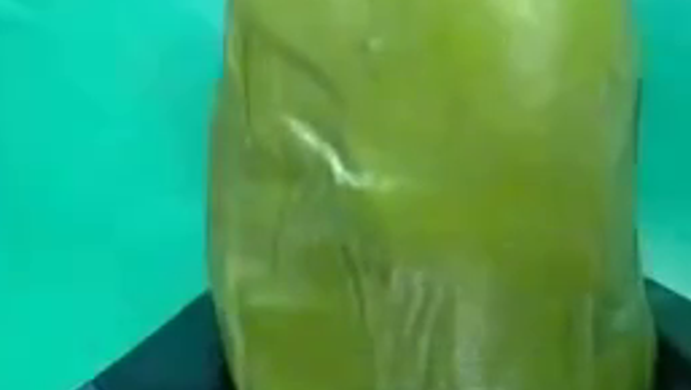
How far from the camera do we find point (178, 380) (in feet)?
0.25

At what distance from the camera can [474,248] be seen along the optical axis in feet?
0.23

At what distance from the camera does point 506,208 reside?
7.1 centimetres

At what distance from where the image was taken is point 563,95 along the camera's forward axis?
70mm

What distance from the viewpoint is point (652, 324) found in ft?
0.28

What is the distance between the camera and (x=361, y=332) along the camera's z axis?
73mm

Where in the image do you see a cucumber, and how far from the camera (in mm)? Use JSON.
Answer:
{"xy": [428, 176], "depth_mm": 70}

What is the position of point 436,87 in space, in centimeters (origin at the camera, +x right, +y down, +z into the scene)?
(0.7, -0.9, 7.0)

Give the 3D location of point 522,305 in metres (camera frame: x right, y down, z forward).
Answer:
(0.015, 0.009, 0.072)

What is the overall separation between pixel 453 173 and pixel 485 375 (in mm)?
17

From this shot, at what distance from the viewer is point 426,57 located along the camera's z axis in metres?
0.07

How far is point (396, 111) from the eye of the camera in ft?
0.23

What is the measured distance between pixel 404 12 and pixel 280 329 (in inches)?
1.11

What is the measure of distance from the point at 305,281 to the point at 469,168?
17mm
